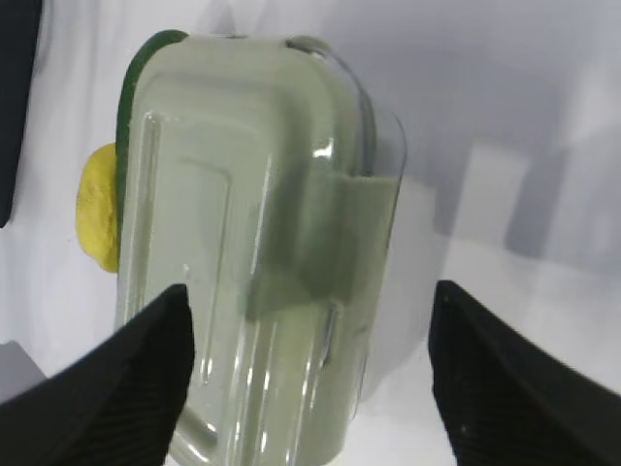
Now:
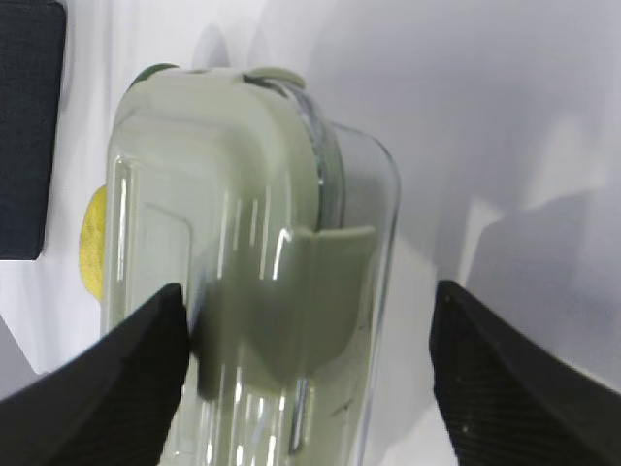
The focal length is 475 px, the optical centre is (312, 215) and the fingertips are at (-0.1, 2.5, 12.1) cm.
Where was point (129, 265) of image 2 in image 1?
[155, 217]
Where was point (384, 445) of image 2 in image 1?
[380, 374]
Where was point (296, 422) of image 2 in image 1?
[326, 339]
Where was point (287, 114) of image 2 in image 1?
[336, 76]
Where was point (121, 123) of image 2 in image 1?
[150, 83]
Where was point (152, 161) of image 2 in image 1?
[188, 118]
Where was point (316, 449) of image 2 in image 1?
[340, 365]
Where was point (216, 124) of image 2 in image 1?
[263, 84]
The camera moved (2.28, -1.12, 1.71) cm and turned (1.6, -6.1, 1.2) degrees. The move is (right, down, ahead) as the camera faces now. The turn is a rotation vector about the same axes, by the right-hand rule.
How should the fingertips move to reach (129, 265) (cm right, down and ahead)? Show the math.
Same point in image 1: (155, 217)
Lens distortion: small
Without the rotation = (155, 217) rotated by (-1.6, 6.1, -1.2) degrees = (210, 233)
Shift in x = 210 - 129 = 81 px
Pixels from centre = 210 - 312 = -102 px
Depth = (focal length * move right - pixels from centre * move ahead) / shift = (475 * 2.28 - (-102) * 1.71) / 81 = (1083 - (-174.42)) / 81 = 1257.42 / 81 = 15.5 cm
Right of the camera = (x - centre x) * depth / focal length = (129 - 312) * 15.5 / 475 = -6.0 cm
Down from the camera = (y - centre y) * depth / focal length = (265 - 215) * 15.5 / 475 = 1.6 cm
Offset = (right, down, depth) - fingertips = (-6.0, 1.6, 15.5) - (-0.1, 2.5, 12.1) = (-5.9, -0.9, 3.4) cm
Would the fingertips close on that exact spot? no
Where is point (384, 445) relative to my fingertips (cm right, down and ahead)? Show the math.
Same point in image 1: (380, 374)
Lens distortion: small
Without the rotation = (380, 374) rotated by (-1.6, 6.1, -1.2) degrees = (437, 391)
Shift in y = 391 - 445 = -54 px
Pixels from centre = 391 - 215 = 176 px
Depth = (focal length * move down - pixels from centre * move ahead) / shift = (475 * (-1.12) - 176 * 1.71) / (-54) = (-532 - 300.96) / (-54) = -832.96 / (-54) = 15.4 cm
Right of the camera = (x - centre x) * depth / focal length = (384 - 312) * 15.4 / 475 = 2.3 cm
Down from the camera = (y - centre y) * depth / focal length = (445 - 215) * 15.4 / 475 = 7.5 cm
Offset = (right, down, depth) - fingertips = (2.3, 7.5, 15.4) - (-0.1, 2.5, 12.1) = (2.4, 5.0, 3.3) cm
Would the fingertips close on that exact spot? no
